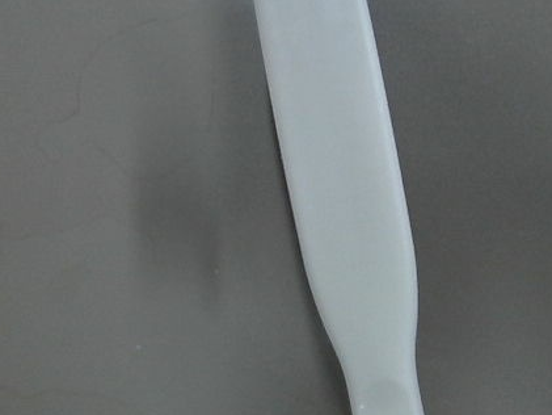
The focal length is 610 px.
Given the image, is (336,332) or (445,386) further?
(445,386)

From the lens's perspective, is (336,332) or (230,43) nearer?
(336,332)

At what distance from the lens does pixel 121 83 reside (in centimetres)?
26.9

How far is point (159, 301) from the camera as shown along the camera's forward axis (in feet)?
0.88

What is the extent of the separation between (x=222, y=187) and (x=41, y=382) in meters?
0.12

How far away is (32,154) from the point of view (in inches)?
10.79

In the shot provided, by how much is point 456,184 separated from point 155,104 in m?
0.14

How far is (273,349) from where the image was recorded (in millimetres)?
262

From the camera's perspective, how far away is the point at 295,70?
206 mm

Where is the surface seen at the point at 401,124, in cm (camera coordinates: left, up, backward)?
(-5.4, 3.5, -25.5)

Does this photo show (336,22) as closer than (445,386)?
Yes

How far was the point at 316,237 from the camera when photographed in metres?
0.20

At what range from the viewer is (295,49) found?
20.6cm

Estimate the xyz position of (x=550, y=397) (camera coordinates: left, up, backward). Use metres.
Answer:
(-0.113, -0.078, -0.249)

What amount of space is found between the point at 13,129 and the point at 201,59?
91 mm

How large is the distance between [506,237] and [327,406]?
0.10m

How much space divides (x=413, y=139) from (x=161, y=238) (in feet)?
0.38

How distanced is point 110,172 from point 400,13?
144 millimetres

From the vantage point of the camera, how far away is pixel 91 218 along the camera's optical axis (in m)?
0.27

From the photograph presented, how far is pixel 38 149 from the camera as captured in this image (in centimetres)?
27.4

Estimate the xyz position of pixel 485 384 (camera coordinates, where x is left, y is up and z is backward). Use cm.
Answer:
(-8.7, -7.3, -25.2)
